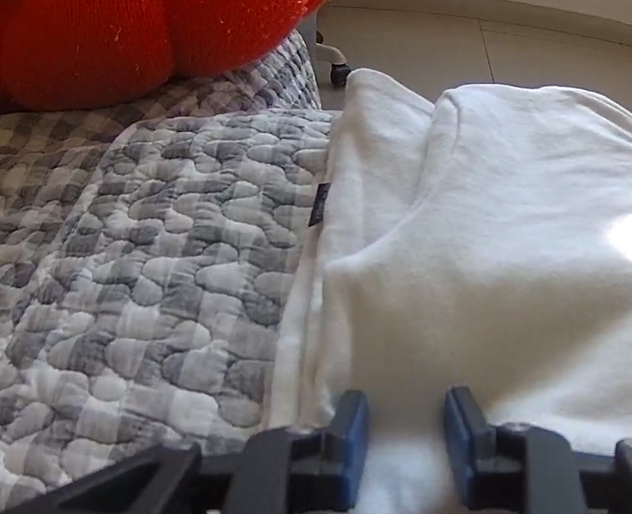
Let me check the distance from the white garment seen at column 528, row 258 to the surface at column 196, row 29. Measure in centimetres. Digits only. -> 29.5
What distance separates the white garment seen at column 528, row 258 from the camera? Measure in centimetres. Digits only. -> 17.2
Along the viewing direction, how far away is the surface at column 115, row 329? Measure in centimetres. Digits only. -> 20.7
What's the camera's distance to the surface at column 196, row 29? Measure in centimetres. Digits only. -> 36.4
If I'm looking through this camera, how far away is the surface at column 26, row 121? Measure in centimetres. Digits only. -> 36.8
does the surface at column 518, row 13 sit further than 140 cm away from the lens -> yep
